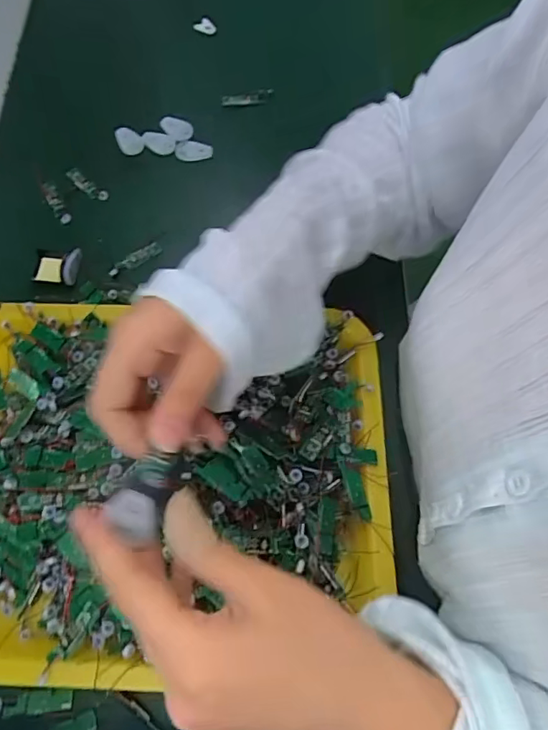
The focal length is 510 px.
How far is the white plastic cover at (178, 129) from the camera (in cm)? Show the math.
Edge pixels: (162, 118), (191, 137)
Actual span ≈ 3.6 cm
Apparent span = √((191 - 162)² + (137 - 118)²) = 35 px
Distance from the camera = focal length × actual span / apparent span = 510 × 3.6 / 35 = 52.5 cm
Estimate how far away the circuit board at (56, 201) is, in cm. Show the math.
Edge pixels: (44, 182), (67, 225)
Actual span ≈ 4.6 cm
Apparent span = √((67 - 44)² + (225 - 182)²) = 49 px
Distance from the camera = focal length × actual span / apparent span = 510 × 4.6 / 49 = 47.9 cm
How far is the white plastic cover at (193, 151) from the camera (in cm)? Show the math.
Edge pixels: (174, 151), (213, 151)
Actual span ≈ 3.8 cm
Apparent span = 213 - 174 = 39 px
Distance from the camera = focal length × actual span / apparent span = 510 × 3.8 / 39 = 49.7 cm
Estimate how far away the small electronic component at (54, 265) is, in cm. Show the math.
Edge pixels: (36, 267), (79, 267)
Actual span ≈ 3.8 cm
Apparent span = 79 - 36 = 43 px
Distance from the camera = focal length × actual span / apparent span = 510 × 3.8 / 43 = 45.1 cm
